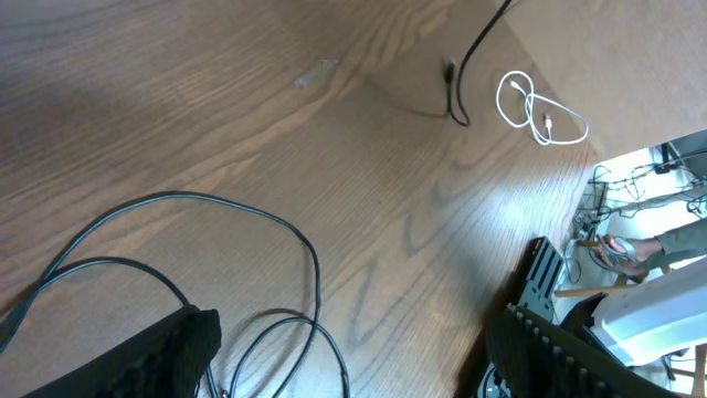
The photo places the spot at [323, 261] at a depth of 0.409 meters.
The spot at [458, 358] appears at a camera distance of 0.471 meters.
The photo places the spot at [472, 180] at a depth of 0.574 meters.
